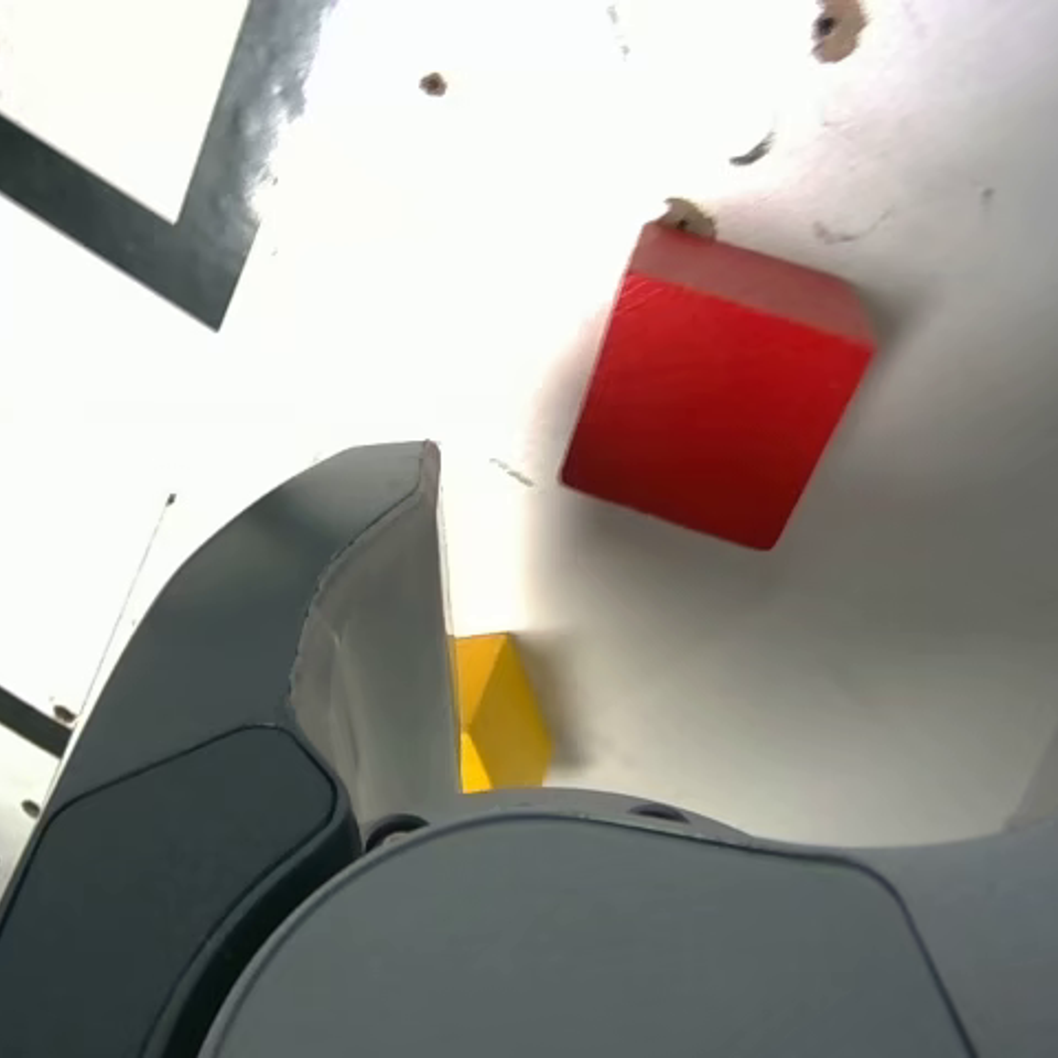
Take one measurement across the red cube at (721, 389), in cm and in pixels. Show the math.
Actual size ≈ 3.7 cm
Edges: (602, 351), (833, 425)
Size in pixels = √((833 - 602)² + (425 - 351)²) = 243 px
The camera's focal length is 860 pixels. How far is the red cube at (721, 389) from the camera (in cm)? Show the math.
Distance = focal length × actual size / size in pixels = 860 × 3.7 / 243 = 13.1 cm
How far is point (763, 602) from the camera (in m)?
0.20
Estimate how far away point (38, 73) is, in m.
0.19
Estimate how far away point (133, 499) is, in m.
0.24
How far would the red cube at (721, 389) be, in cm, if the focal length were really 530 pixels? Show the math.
Distance = focal length × actual size / size in pixels = 530 × 3.7 / 243 = 8.1 cm
